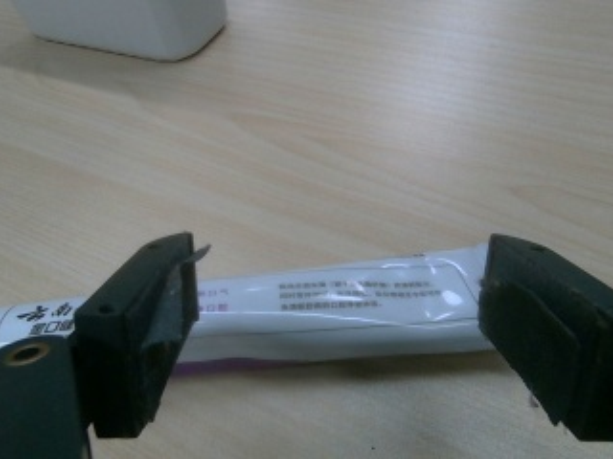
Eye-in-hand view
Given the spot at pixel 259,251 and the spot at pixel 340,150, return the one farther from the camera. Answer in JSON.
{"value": "spot at pixel 340,150"}
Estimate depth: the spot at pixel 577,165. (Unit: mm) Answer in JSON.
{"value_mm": 197}
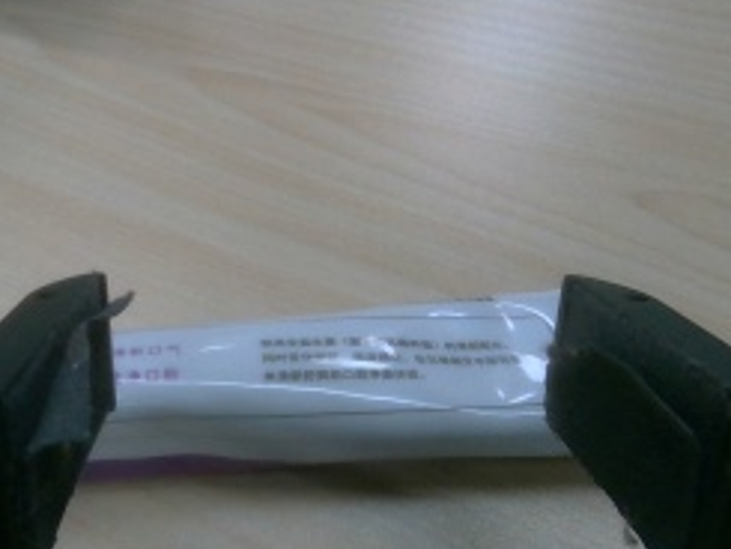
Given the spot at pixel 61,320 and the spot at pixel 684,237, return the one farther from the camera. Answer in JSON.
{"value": "spot at pixel 684,237"}
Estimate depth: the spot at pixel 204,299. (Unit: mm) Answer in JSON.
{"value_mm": 168}
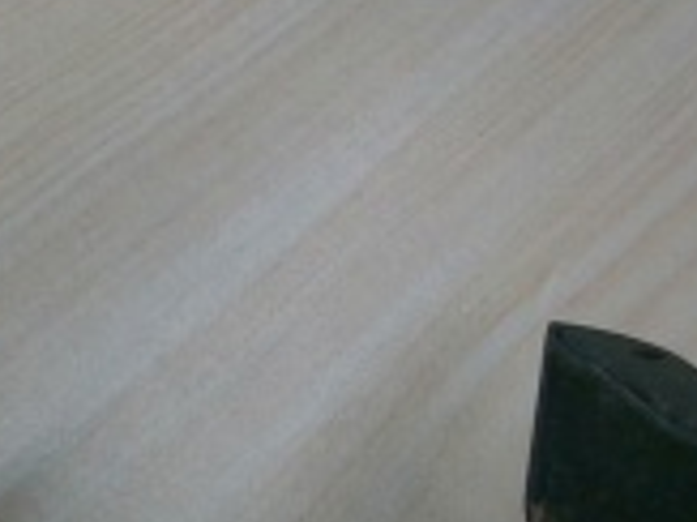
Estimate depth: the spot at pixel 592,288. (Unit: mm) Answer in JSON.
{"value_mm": 141}
